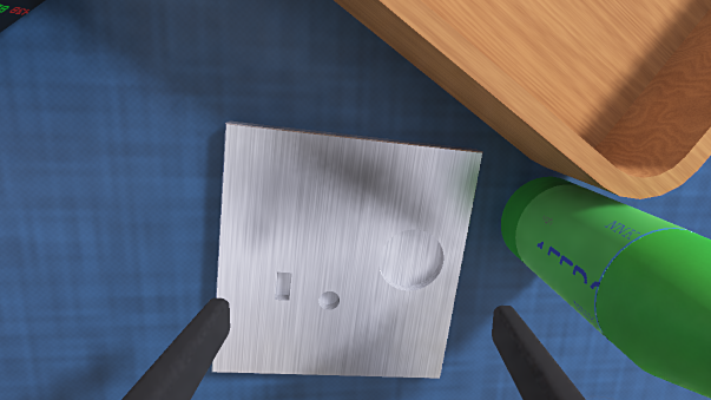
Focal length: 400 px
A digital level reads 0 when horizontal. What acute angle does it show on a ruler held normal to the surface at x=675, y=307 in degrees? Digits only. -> 21
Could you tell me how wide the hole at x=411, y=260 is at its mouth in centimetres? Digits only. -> 3.0
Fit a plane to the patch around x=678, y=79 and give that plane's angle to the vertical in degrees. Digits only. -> 0
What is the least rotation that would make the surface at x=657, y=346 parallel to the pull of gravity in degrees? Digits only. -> 21
